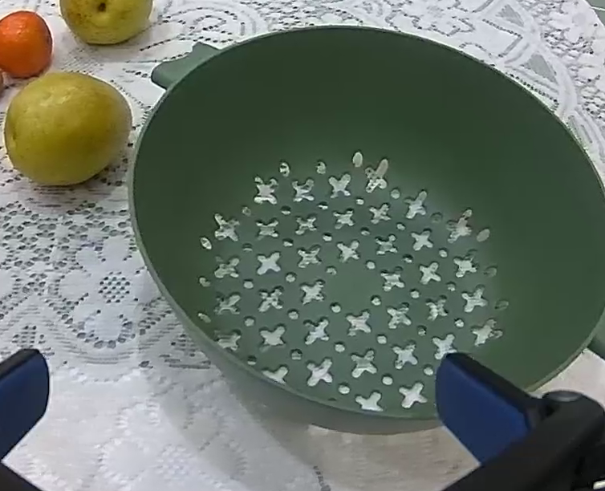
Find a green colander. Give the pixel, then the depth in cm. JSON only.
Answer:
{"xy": [174, 188], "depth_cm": 25.6}

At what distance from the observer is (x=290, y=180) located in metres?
0.326

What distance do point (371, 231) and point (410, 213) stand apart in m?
0.028

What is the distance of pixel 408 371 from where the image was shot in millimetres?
273

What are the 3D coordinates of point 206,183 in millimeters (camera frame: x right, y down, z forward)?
(-46, -30, 285)

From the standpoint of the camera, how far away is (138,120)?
35.0 centimetres

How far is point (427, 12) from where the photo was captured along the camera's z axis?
0.454 m

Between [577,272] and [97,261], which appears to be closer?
[577,272]

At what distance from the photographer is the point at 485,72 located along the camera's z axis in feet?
0.922

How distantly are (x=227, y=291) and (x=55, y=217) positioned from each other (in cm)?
10.3

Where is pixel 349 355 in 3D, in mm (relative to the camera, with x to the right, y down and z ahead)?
(22, 51, 275)

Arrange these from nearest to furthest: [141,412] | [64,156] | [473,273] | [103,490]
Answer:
[103,490] < [141,412] < [64,156] < [473,273]

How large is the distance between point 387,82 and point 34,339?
0.216 m

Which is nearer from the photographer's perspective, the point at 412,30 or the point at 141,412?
the point at 141,412

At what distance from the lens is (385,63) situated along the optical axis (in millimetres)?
294

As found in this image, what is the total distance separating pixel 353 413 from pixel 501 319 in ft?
0.446

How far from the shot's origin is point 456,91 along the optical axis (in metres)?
0.293

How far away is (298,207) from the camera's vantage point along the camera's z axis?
32.1cm
